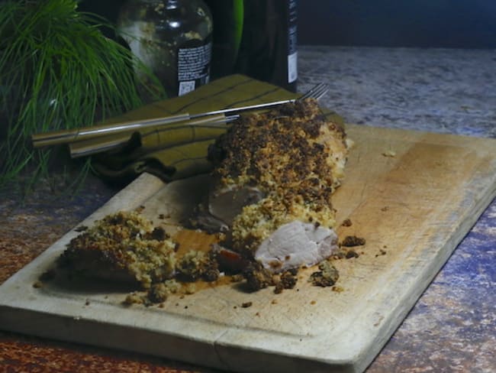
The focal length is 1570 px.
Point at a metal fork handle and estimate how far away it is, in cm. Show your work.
Pixel: (164, 120)
Edges: (33, 143), (326, 90)
Apparent size = sqrt((326 - 33)**2 + (143 - 90)**2) = 298 px
Actual size ~ 22.9 cm
Distance from the camera = focal length * actual size / apparent size = 1570 * 22.9 / 298 = 120.6 cm
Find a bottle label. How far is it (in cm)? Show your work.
Pixel: (193, 66)
Edges: (181, 95), (204, 40)
Apparent size = sqrt((204 - 181)**2 + (95 - 40)**2) = 60 px
Actual size ~ 5.0 cm
Distance from the camera = focal length * actual size / apparent size = 1570 * 5.0 / 60 = 130.8 cm
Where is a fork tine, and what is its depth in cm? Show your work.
Pixel: (316, 92)
Edges: (298, 98), (328, 86)
Apparent size = sqrt((328 - 298)**2 + (98 - 86)**2) = 32 px
Actual size ~ 2.7 cm
Distance from the camera = focal length * actual size / apparent size = 1570 * 2.7 / 32 = 132.5 cm
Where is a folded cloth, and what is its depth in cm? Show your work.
Pixel: (181, 137)
Edges: (101, 176), (271, 84)
Apparent size = sqrt((271 - 101)**2 + (176 - 84)**2) = 193 px
Actual size ~ 15.2 cm
Distance from the camera = focal length * actual size / apparent size = 1570 * 15.2 / 193 = 123.6 cm
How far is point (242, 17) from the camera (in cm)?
137.0
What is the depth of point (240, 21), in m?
1.371
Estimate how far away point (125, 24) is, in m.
1.332
